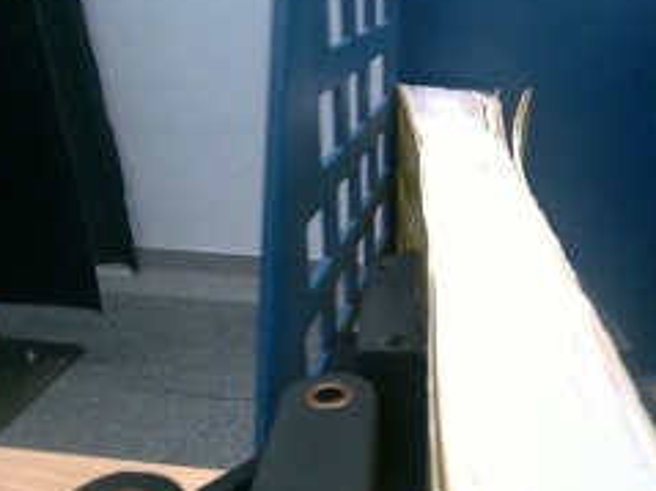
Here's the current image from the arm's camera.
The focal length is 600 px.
- is the spot at pixel (273,385) behind the spot at pixel (410,53) depth-wise
- no
- Depth of the spot at pixel (393,426) from the viewer? A rough figure will do.
- roughly 80 millimetres
- From the camera, how far is the spot at pixel (561,240)? A rough figure will do.
- roughly 166 millimetres
- Depth estimate for the spot at pixel (39,223), please. A rough figure will do.
- roughly 1324 millimetres
- Next: depth of the spot at pixel (50,401) minus depth of the spot at pixel (39,486). A rough figure will do.
- roughly 1079 millimetres
